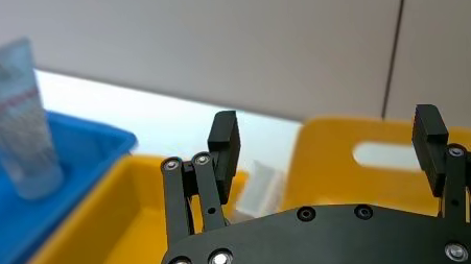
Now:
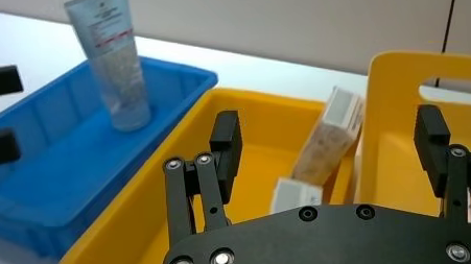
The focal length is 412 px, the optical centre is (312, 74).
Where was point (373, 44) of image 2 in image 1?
[314, 92]
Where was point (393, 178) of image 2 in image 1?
hidden
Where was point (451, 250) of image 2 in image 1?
on the gripper
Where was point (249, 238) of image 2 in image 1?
on the gripper
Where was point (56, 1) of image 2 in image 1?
out of view
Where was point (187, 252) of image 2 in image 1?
on the gripper
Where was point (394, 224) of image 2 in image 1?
on the gripper
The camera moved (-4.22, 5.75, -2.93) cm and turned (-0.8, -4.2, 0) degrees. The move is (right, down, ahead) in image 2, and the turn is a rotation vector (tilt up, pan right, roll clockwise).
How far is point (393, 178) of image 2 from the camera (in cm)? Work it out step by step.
In image 1: hidden, so can't triangulate
Depth ≈ 42.3 cm
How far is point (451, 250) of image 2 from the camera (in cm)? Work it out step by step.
In image 1: it moves with the camera, so can't triangulate
Depth ≈ 10.9 cm
